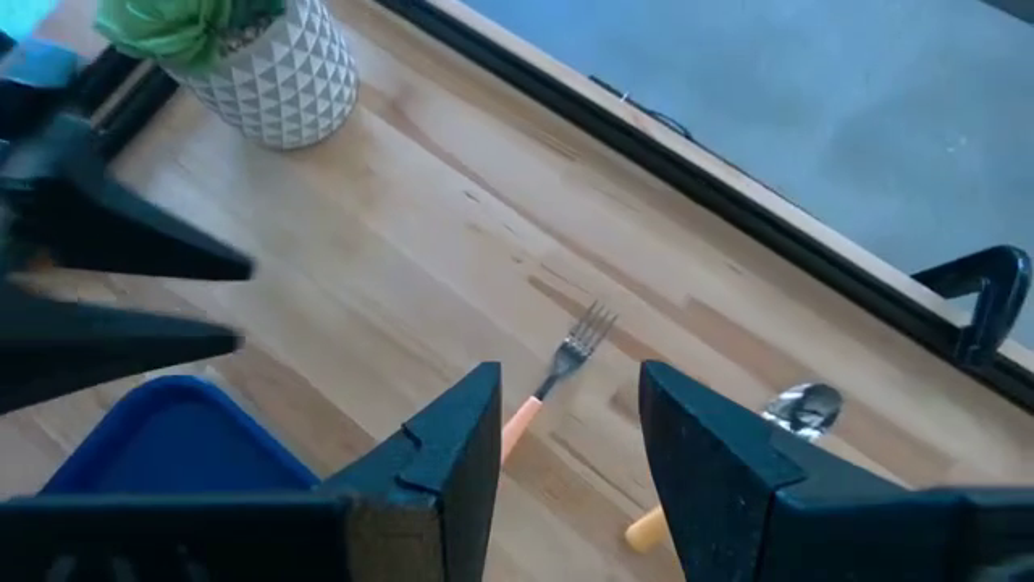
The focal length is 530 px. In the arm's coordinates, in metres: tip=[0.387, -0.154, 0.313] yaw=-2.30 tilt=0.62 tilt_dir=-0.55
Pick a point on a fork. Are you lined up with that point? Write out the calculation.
Fork: pixel (587, 333)
Going straight down, the gripper lands at: (590, 414)
Gap right in the picture ≈ -0.001 m
Gap up in the picture ≈ 0.065 m
Picture right, in the arm's axes = (cos(yaw), sin(yaw)) = (cos(-2.30), sin(-2.30)) = (-0.666, -0.746)
Picture up, in the arm's axes = (-sin(yaw), cos(yaw)) = (0.746, -0.666)
Move = gap right × picture right + gap up × picture up = -0.001 × (-0.666, -0.746) + 0.065 × (0.746, -0.666) = (0.049, -0.043) m
New position = tip + move = (0.387, -0.154) + (0.049, -0.043) = (0.436, -0.197) m
Distance to move = √(0.049² + (-0.043)²) = 0.065 m
Lined up (within 0.02 m)? 0.065 ≥ 0.02, so no
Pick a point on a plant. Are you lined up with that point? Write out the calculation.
Plant: pixel (170, 31)
Going straight down, the gripper lands at: (590, 414)
Gap right in the picture ≈ -0.272 m
Gap up in the picture ≈ 0.248 m
Picture right, in the arm's axes = (cos(yaw), sin(yaw)) = (cos(-2.30), sin(-2.30)) = (-0.666, -0.746)
Picture up, in the arm's axes = (-sin(yaw), cos(yaw)) = (0.746, -0.666)
Move = gap right × picture right + gap up × picture up = -0.272 × (-0.666, -0.746) + 0.248 × (0.746, -0.666) = (0.366, 0.038) m
New position = tip + move = (0.387, -0.154) + (0.366, 0.038) = (0.753, -0.116) m
Distance to move = √(0.366² + 0.038²) = 0.368 m
Lined up (within 0.02 m)? 0.368 ≥ 0.02, so no
